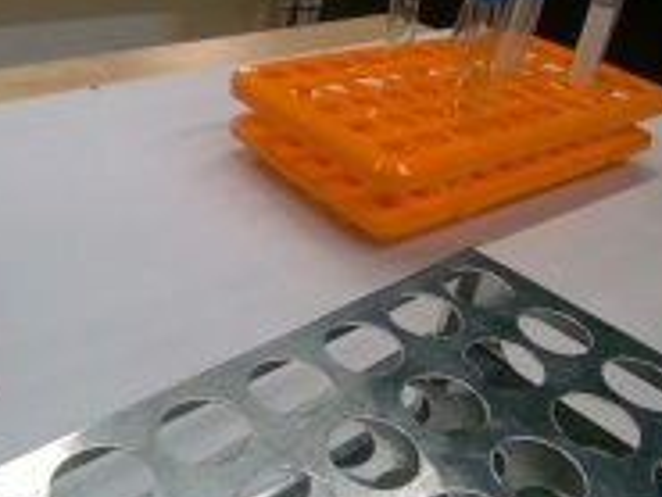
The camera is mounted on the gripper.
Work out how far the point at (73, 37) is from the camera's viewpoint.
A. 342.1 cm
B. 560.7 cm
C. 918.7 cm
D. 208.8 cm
D
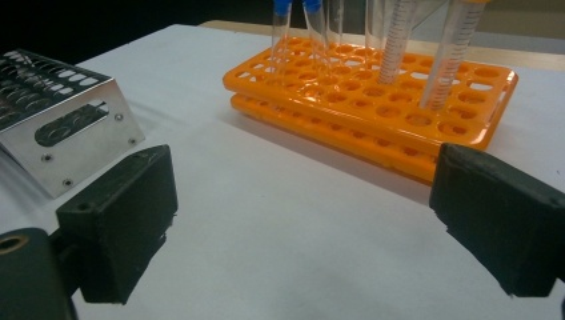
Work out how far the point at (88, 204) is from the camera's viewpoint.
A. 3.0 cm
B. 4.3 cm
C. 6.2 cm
C
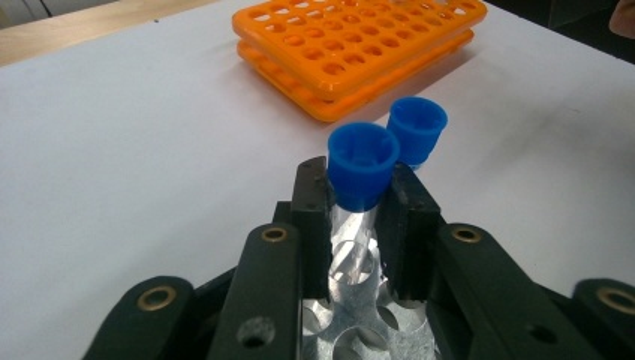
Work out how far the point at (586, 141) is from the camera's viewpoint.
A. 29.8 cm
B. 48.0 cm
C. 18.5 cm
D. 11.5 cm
A
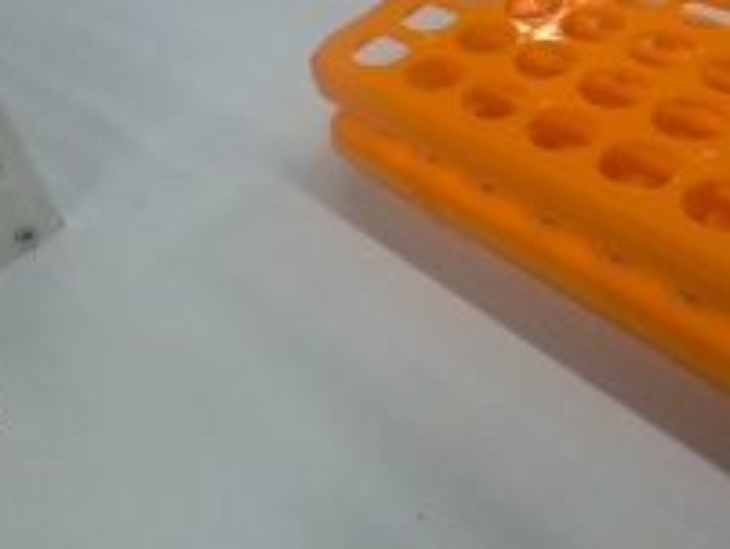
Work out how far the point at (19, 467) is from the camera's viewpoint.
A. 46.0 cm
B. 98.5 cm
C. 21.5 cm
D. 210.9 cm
C
